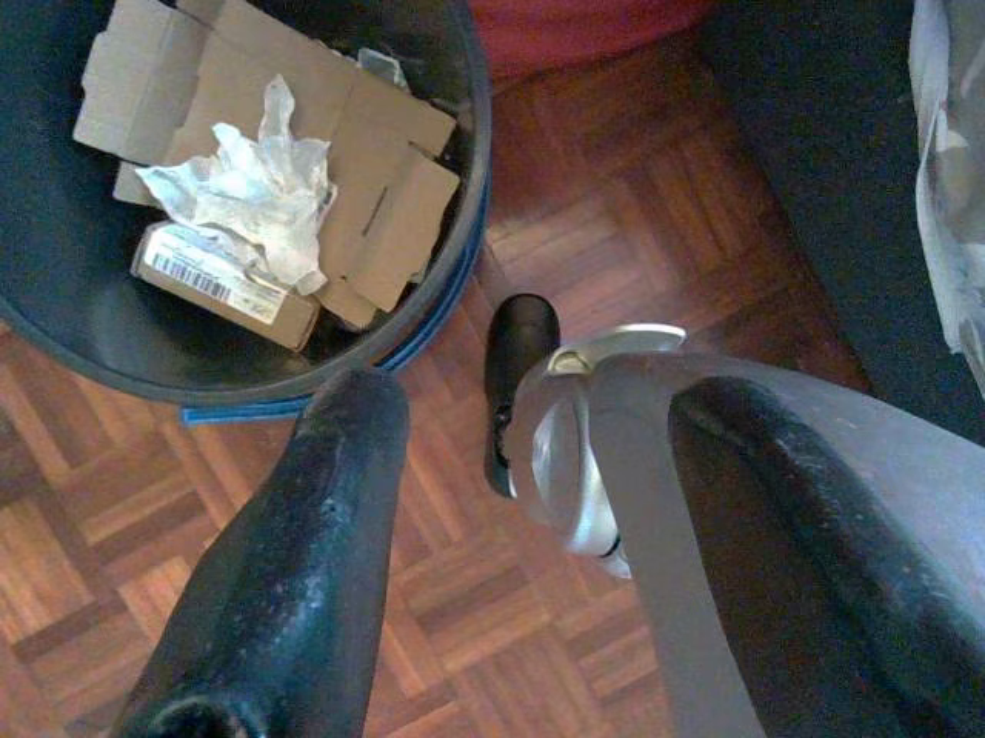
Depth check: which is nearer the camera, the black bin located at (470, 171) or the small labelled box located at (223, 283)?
black bin
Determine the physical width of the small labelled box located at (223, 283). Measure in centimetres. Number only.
3.7
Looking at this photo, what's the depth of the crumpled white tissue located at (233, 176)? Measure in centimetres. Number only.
44.3
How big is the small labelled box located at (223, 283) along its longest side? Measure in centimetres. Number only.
12.8
